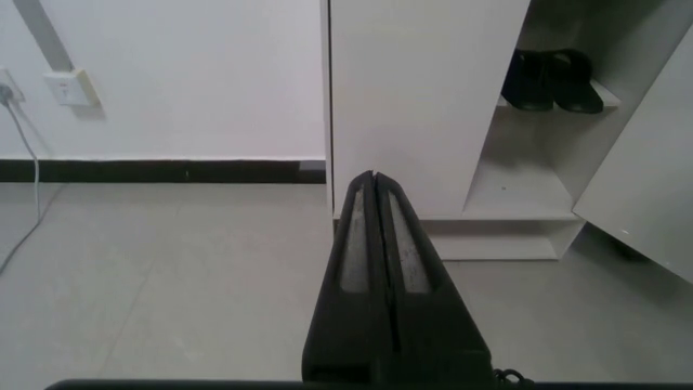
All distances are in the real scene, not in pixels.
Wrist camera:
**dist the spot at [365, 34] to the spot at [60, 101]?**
32.2 inches

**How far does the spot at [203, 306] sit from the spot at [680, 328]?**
41.2 inches

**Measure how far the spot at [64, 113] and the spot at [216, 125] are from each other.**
15.3 inches

